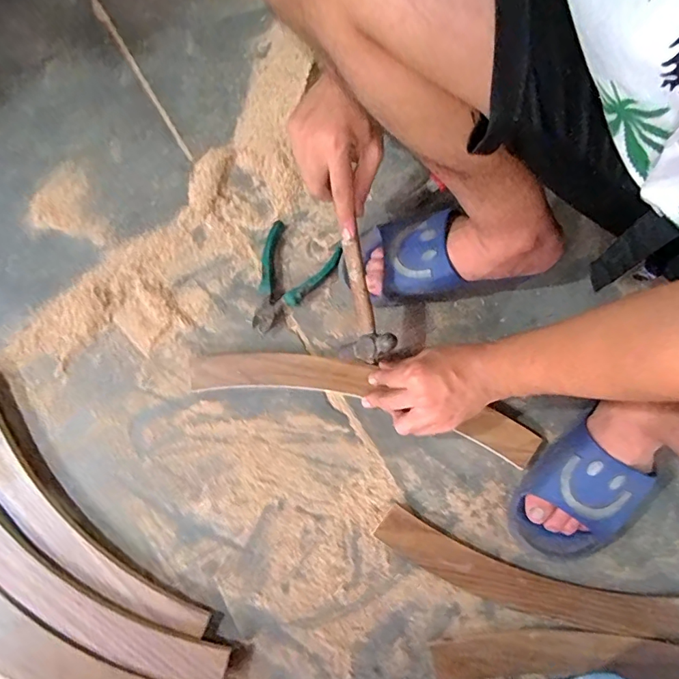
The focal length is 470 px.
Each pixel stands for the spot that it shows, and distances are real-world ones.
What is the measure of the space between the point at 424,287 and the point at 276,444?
0.269 metres

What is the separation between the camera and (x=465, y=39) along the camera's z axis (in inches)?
10.18

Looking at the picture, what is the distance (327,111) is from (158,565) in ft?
1.778

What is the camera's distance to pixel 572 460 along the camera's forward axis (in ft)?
1.594

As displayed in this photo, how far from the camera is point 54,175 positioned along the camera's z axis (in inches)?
28.53

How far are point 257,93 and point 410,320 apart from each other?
0.414m

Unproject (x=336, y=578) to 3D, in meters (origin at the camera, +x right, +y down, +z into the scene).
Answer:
(-0.002, 0.284, 0.535)

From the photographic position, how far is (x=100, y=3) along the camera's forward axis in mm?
804

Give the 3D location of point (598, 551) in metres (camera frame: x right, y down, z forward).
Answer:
(0.307, 0.251, 0.502)

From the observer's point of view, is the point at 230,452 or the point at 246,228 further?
the point at 246,228

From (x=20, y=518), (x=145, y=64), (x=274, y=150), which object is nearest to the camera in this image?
(x=20, y=518)

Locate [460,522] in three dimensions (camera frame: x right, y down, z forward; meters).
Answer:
(0.148, 0.223, 0.537)

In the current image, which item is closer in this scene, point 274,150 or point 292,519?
point 292,519

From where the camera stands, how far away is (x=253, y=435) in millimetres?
598

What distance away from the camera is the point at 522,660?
473mm

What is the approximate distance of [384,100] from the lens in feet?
1.025

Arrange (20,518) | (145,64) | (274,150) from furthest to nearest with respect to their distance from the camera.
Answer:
(145,64)
(274,150)
(20,518)

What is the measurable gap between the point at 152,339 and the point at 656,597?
2.287ft

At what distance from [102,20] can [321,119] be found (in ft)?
1.704

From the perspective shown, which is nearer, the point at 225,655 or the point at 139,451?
the point at 225,655

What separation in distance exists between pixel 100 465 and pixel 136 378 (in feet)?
0.376

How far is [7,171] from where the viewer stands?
0.730 meters

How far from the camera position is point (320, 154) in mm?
507
